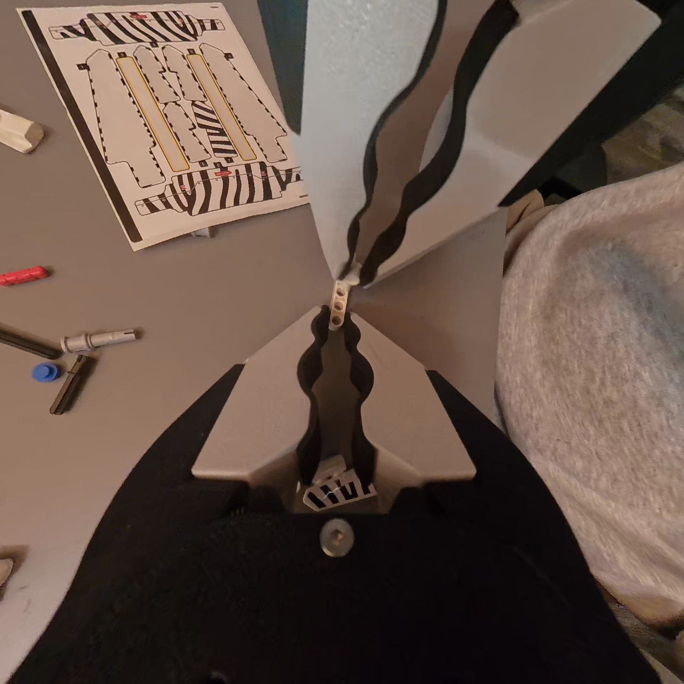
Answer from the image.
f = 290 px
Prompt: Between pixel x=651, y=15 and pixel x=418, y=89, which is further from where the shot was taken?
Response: I think pixel x=418, y=89.

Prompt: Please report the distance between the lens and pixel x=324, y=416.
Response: Depth: 142 mm.

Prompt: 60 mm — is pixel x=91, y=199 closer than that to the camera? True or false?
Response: false

